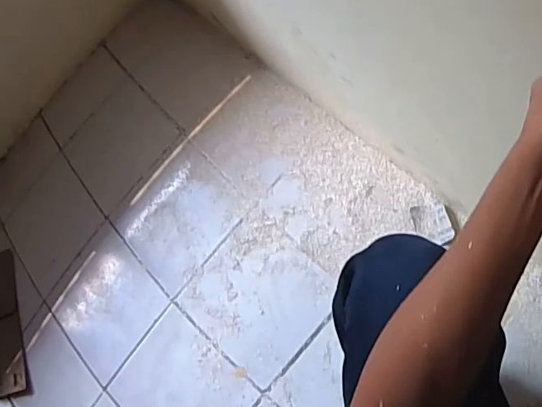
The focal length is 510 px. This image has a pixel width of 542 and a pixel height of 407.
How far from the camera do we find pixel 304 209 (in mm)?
1173

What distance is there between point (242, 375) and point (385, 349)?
0.786 m

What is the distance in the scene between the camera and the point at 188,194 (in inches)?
49.94

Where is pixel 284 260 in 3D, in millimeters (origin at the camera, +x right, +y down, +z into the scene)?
(28, 125, 1148)

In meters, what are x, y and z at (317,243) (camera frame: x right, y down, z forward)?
(0.103, 0.088, 1.139)

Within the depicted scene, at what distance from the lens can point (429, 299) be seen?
1.226 feet

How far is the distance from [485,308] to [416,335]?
62 millimetres

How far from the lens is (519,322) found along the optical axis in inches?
37.44

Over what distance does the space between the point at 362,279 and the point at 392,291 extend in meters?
0.045

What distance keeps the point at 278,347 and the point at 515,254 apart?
2.585 ft

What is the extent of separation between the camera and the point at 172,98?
1.397 meters

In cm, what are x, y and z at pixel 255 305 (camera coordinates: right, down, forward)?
(-4.4, 22.3, 114.0)

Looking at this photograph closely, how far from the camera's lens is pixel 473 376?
14.96 inches

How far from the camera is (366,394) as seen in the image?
1.207ft

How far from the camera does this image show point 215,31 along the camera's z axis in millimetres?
1410

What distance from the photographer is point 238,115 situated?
4.300 feet

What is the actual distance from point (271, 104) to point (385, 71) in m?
0.516
